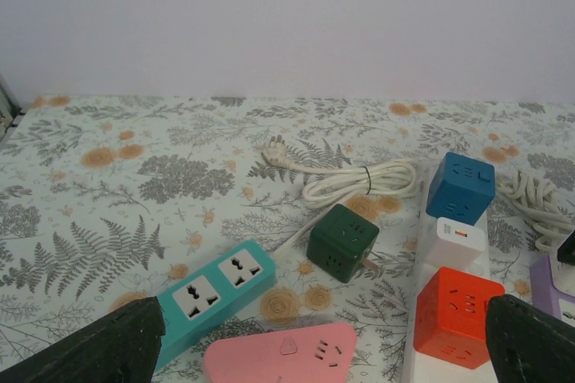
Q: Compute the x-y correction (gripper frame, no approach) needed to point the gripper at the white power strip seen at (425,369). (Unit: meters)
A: 0.094 m to the right, 0.202 m down
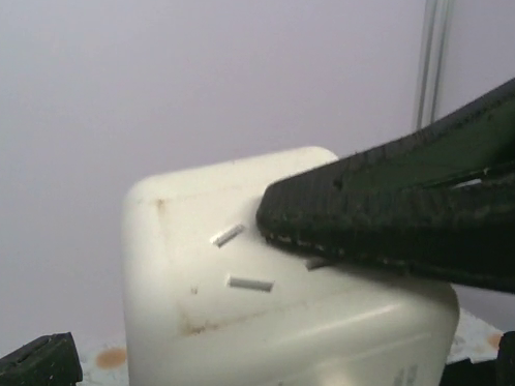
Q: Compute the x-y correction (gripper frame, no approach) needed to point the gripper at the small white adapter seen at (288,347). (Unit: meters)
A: 0.000 m to the right, 0.022 m up
